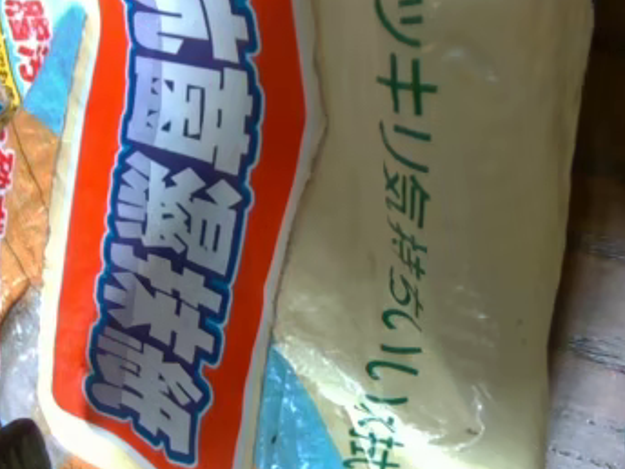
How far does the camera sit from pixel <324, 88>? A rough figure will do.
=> Pixel <324, 88> sits about 3 in away.
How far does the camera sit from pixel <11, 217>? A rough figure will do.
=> Pixel <11, 217> sits about 4 in away.
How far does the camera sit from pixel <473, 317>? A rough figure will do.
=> Pixel <473, 317> sits about 3 in away.
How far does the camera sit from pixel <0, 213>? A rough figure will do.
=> Pixel <0, 213> sits about 4 in away.
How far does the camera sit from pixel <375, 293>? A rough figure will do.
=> Pixel <375, 293> sits about 3 in away.
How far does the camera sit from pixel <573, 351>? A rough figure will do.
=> Pixel <573, 351> sits about 4 in away.
